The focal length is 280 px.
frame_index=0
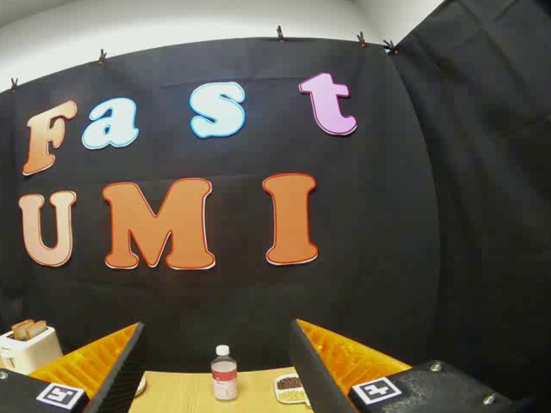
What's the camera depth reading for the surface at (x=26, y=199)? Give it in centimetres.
about 69.5 cm
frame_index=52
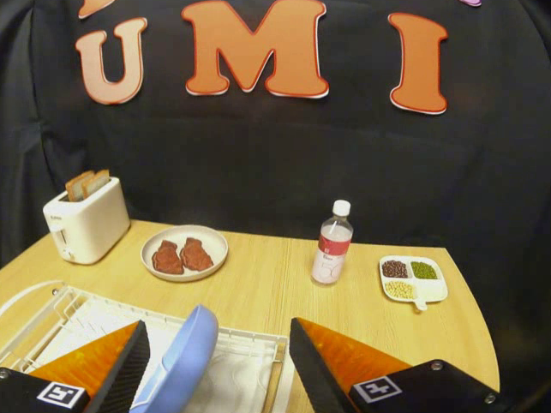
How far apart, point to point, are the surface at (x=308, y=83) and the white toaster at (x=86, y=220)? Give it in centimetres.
about 58.4 cm
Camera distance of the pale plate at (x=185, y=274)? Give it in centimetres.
about 51.0 cm
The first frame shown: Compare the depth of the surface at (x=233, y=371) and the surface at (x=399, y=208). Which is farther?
the surface at (x=399, y=208)
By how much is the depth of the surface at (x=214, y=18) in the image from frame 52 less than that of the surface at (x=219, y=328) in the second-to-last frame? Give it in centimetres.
21.8 cm
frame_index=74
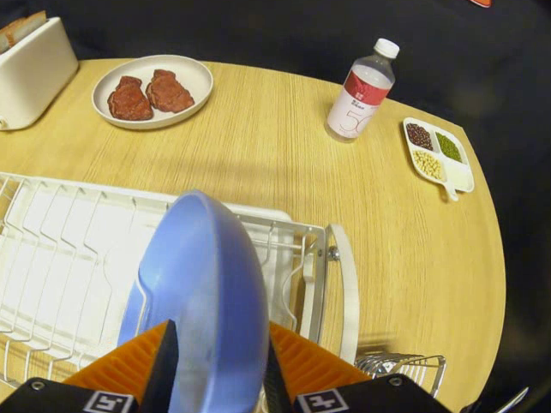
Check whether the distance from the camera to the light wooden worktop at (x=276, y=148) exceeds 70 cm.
no
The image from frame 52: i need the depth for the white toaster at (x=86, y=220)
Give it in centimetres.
about 47.1 cm
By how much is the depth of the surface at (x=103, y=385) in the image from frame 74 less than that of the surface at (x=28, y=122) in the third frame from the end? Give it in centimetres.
66.5 cm
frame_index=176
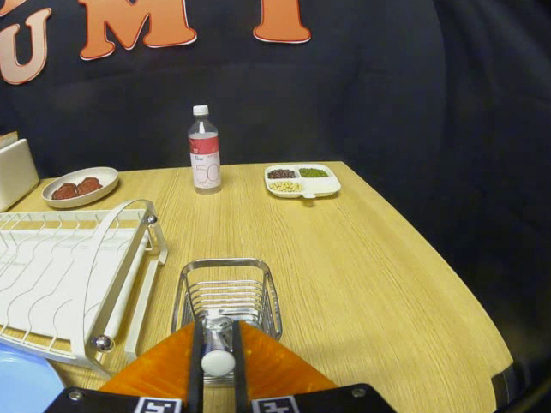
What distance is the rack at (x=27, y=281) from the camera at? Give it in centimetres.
about 25.6 cm
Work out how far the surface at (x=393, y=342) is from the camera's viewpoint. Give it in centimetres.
about 24.3 cm
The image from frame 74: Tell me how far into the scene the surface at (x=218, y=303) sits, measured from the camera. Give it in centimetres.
about 9.1 cm
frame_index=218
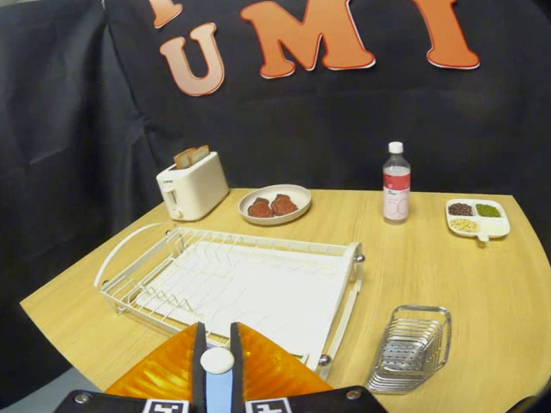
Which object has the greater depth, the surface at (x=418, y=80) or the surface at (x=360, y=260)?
the surface at (x=418, y=80)
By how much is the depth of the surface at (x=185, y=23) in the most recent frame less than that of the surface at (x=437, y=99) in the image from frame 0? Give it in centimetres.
12.5 cm
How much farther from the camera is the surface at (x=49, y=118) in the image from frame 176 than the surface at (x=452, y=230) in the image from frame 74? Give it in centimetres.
21.4 cm
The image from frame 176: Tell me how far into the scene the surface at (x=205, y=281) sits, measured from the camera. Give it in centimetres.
about 31.0 cm
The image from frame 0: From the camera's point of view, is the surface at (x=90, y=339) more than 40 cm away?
yes
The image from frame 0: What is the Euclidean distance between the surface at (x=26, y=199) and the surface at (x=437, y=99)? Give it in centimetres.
about 155.0 cm
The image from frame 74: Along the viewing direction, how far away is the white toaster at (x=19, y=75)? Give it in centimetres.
about 22.7 cm
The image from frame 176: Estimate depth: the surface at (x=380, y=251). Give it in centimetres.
about 38.6 cm
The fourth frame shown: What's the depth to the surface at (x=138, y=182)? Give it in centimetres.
about 56.9 cm
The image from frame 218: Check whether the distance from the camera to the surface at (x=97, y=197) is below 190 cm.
yes
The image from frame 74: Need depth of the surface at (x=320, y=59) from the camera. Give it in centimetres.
about 49.0 cm
